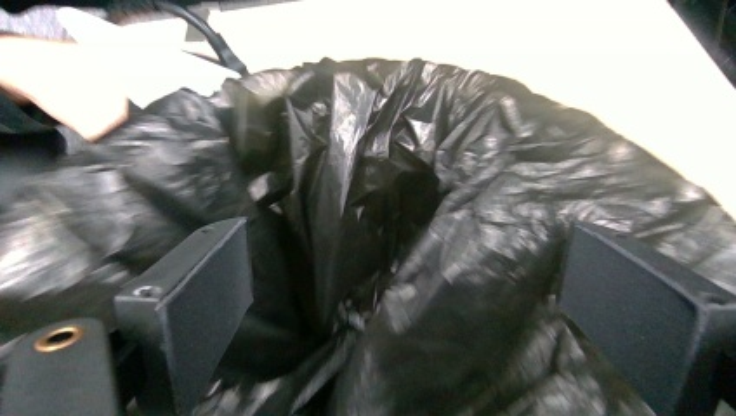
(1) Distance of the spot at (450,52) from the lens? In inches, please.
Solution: About 14.9 inches
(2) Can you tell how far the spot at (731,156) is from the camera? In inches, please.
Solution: About 13.4 inches
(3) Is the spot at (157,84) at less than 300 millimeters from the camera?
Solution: Yes
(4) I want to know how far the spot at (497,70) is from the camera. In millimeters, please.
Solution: About 371 millimeters
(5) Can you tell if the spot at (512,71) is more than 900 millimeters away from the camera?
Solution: No
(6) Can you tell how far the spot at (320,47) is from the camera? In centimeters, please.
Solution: About 37.7 centimeters
